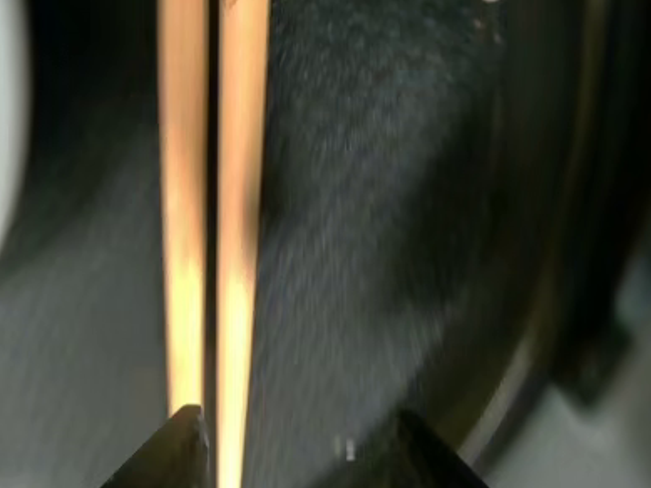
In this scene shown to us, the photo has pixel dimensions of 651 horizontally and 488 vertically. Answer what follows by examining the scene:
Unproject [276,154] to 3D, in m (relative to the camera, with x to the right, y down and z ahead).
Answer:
(-0.010, -0.018, 0.111)

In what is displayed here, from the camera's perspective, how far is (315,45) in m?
0.102

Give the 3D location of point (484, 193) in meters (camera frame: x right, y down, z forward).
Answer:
(0.034, -0.011, 0.120)

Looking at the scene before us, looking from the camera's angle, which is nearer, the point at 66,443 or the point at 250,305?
the point at 250,305

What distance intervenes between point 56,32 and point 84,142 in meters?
0.021

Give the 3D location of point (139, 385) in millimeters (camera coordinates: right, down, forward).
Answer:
(-48, 37, 138)

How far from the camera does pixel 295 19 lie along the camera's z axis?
99mm

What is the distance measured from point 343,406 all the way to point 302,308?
34 mm

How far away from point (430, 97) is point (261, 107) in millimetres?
34

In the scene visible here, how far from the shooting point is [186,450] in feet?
0.257

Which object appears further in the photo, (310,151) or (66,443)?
(66,443)

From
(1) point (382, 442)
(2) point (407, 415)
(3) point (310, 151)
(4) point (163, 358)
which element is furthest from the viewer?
(1) point (382, 442)

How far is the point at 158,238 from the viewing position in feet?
0.388

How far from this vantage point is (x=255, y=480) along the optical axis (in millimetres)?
158

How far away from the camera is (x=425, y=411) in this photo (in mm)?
146

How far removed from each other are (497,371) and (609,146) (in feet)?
0.184

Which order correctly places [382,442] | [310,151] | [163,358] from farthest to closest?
1. [382,442]
2. [163,358]
3. [310,151]

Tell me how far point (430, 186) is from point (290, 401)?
2.69 inches

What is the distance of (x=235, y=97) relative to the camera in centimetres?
9.9

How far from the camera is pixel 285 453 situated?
15.3 centimetres

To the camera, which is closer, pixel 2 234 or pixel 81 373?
pixel 2 234

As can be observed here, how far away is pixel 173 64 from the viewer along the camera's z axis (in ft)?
0.313
